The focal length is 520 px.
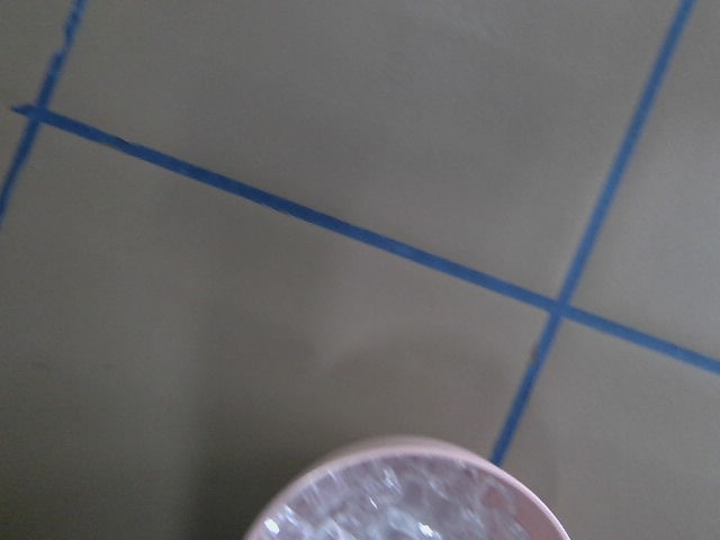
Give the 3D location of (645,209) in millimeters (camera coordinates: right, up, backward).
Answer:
(205, 42, -376)

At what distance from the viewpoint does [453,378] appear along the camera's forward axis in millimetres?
379

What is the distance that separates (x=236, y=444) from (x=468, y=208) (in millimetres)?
241

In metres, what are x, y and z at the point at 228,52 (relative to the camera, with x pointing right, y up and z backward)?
(-0.095, 0.155, -0.373)

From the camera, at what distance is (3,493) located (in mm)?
381

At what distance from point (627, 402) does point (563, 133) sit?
0.20 metres

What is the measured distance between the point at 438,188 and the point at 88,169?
253 mm

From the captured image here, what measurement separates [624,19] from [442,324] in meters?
0.26

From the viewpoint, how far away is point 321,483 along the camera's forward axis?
326 mm

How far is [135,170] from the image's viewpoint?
37.5 cm

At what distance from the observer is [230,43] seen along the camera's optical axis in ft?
1.22

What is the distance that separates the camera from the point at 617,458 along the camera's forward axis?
0.38m

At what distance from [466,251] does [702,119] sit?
0.643 feet

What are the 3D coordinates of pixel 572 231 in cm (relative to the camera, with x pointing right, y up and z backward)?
(15.2, 2.7, -37.7)

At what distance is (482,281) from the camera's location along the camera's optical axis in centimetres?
37.7

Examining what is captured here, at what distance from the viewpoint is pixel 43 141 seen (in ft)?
1.23

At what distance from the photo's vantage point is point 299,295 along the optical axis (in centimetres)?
37.7

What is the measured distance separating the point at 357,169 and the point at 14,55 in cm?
26.0
